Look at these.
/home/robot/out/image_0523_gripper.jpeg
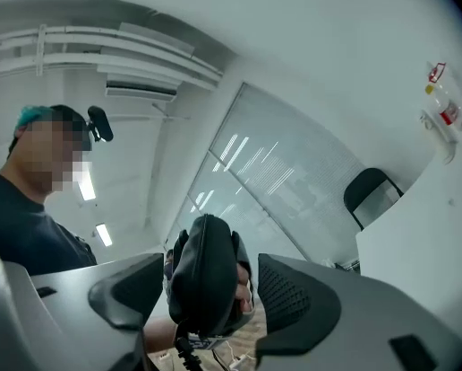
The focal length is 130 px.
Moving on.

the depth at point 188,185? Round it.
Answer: The depth of point 188,185 is 2.6 m.
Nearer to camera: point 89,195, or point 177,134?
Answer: Between point 177,134 and point 89,195, the nearer to the camera turns out to be point 89,195.
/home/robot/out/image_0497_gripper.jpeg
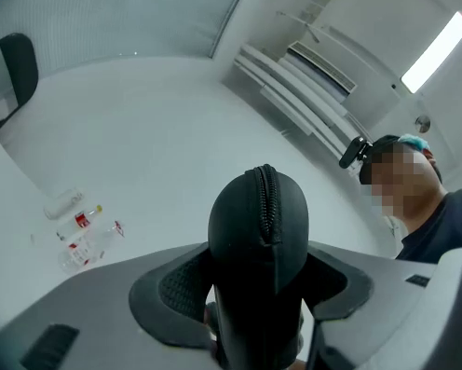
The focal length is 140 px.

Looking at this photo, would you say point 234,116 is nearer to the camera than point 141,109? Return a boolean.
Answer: False
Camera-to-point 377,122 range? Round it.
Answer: From where the picture was taken, point 377,122 is about 1.1 m away.
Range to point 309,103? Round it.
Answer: The camera is separated from point 309,103 by 1.3 m.
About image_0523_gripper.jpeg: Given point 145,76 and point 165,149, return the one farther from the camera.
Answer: Between point 145,76 and point 165,149, the more distant from the lens is point 165,149.
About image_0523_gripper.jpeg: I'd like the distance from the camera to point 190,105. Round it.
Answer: Point 190,105 lies at roughly 2.1 m from the camera.
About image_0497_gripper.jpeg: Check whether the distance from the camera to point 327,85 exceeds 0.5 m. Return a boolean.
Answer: True
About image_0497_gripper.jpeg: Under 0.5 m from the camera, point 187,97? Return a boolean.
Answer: False
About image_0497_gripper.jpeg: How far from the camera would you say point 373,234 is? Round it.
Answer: The photo places point 373,234 at a depth of 1.3 m.
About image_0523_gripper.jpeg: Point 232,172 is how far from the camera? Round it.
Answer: The scene depth at point 232,172 is 1.9 m.
